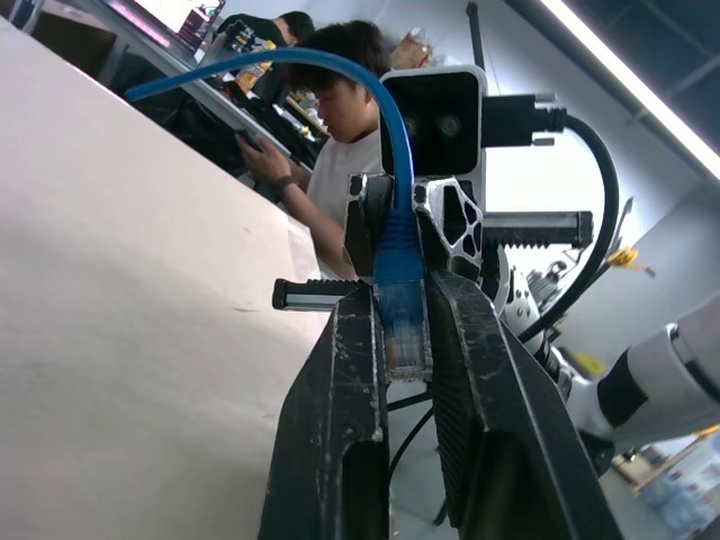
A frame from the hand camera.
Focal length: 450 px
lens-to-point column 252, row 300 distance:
36.8 centimeters
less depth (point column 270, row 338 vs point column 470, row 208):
point column 470, row 208
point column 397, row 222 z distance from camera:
9.7 centimeters
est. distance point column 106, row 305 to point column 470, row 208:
21.4 centimeters
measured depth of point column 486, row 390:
6.2 centimeters
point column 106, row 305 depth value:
24.7 centimeters
